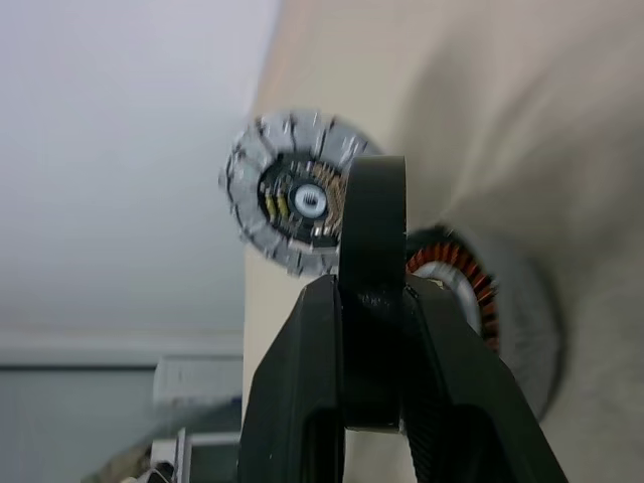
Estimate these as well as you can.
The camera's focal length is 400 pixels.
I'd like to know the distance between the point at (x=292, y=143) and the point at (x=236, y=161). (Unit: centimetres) 3.2 centimeters.
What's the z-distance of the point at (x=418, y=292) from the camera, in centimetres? 8.0 centimeters.
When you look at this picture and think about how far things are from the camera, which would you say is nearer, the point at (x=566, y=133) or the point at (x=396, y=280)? The point at (x=396, y=280).
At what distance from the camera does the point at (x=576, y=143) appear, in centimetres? 13.7 centimeters.
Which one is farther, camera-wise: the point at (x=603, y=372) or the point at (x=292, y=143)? The point at (x=292, y=143).
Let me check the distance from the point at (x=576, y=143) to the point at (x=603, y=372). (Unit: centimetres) 7.6 centimeters.
